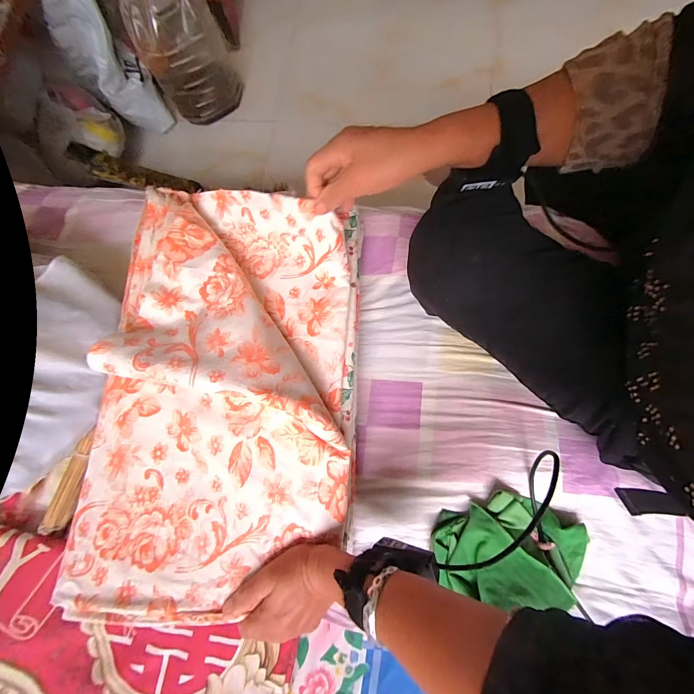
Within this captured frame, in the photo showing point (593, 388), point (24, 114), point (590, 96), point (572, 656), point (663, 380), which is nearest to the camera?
point (572, 656)

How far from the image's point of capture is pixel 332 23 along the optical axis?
1217 millimetres

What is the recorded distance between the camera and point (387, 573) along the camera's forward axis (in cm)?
29.8

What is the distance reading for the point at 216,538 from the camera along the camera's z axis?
35.6cm

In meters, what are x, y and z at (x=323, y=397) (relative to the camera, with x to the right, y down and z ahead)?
(-0.028, 0.061, 0.390)

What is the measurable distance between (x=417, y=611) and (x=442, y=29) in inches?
66.80

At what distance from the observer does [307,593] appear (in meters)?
0.339

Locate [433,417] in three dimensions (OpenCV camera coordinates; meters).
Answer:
(0.117, 0.096, 0.436)

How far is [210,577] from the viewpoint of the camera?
13.75 inches

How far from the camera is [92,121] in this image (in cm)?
108.5

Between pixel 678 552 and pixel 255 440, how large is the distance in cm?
51.1

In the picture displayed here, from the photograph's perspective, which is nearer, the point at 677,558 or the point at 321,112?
the point at 677,558

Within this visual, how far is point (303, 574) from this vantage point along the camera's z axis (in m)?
0.341

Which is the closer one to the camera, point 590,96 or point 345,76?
point 590,96

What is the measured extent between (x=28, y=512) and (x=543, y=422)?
0.719 metres

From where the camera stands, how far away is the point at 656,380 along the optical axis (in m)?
0.202

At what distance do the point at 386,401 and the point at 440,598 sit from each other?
23.1cm

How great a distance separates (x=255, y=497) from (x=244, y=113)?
54.31 inches

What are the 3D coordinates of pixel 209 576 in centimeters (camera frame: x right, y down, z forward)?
(-14.9, 24.9, 34.9)

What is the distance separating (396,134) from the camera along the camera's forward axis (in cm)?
29.6

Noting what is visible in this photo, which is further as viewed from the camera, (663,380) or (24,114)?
(24,114)

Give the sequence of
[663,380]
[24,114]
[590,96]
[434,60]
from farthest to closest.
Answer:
[434,60] > [24,114] > [590,96] > [663,380]

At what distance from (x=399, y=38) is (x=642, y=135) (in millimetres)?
1352
